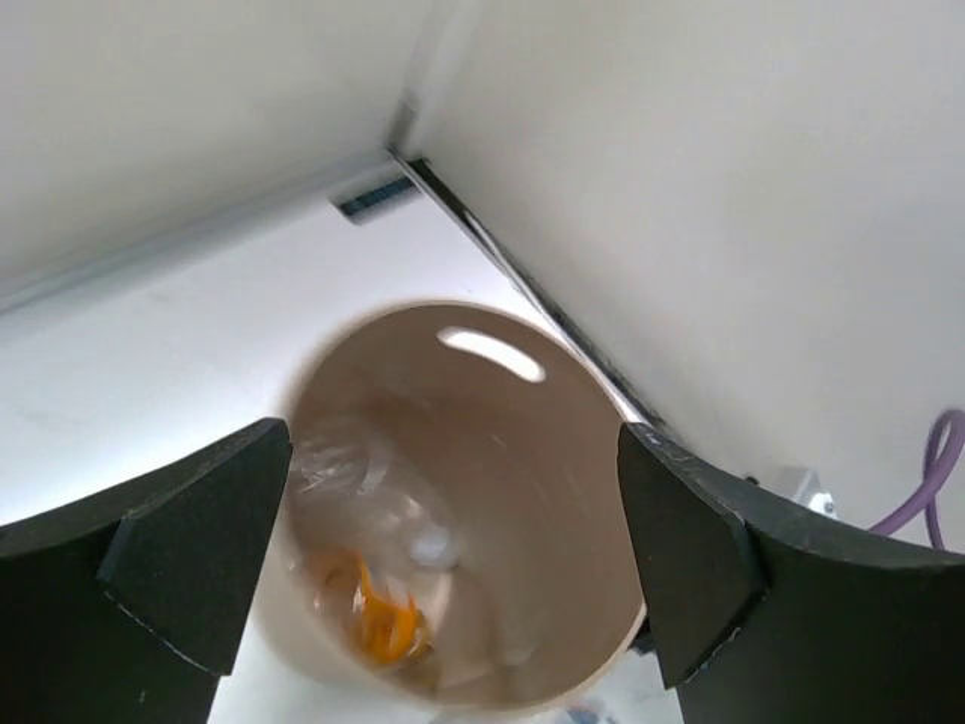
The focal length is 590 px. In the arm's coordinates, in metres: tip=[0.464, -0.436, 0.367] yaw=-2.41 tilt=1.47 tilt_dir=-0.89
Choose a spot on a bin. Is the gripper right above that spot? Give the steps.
Bin: pixel (504, 423)
Going straight down, the gripper lands at: (261, 631)
Gap right in the image ≈ 0.107 m
Gap up in the image ≈ 0.108 m
Image right, in the arm's axes = (cos(yaw), sin(yaw)) = (cos(-2.41), sin(-2.41)) = (-0.744, -0.668)
Image up, in the arm's axes = (-sin(yaw), cos(yaw)) = (0.668, -0.744)
Move = gap right × image right + gap up × image up = 0.107 × (-0.744, -0.668) + 0.108 × (0.668, -0.744) = (-0.007, -0.152) m
Target = tip + move = (0.464, -0.436) + (-0.007, -0.152) = (0.457, -0.588) m
Distance to move = √((-0.007)² + (-0.152)²) = 0.152 m
Lined up (within 0.02 m)? 0.152 ≥ 0.02, so no
